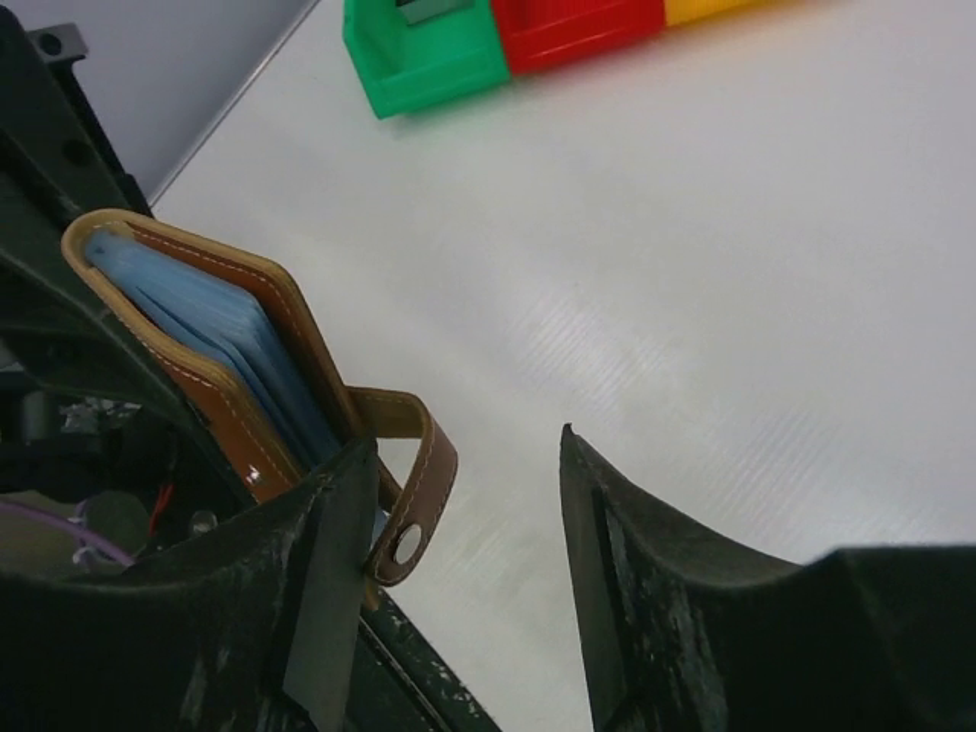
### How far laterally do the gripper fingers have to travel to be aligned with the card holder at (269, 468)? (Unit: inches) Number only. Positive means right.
-1.7

